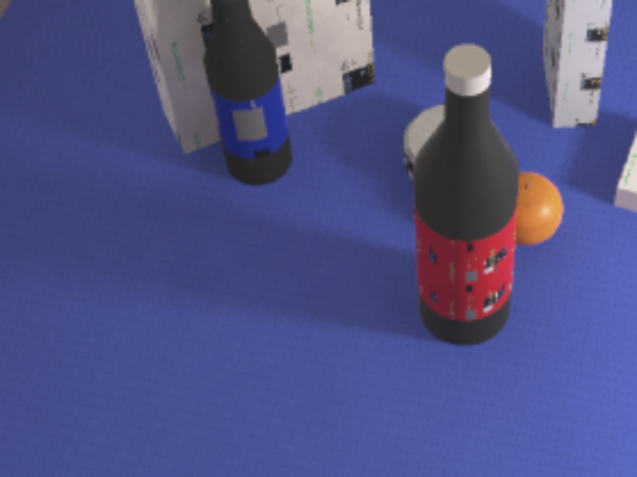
Along the viewing direction, how far away is point column 186, row 103? A rough figure will do. The distance between the lens and point column 186, row 103 is 114 cm.
Can you estimate how far the bottle at column 464, row 211 is from point column 199, row 140? A rough figure will do. Taking depth into account, point column 199, row 140 and the bottle at column 464, row 211 are 36 cm apart.
Let me know the depth of the bottle at column 464, row 211. A rough figure will do. The distance from the camera to the bottle at column 464, row 211 is 90 cm.
Is the camera more than 60 cm away from point column 329, row 46? yep
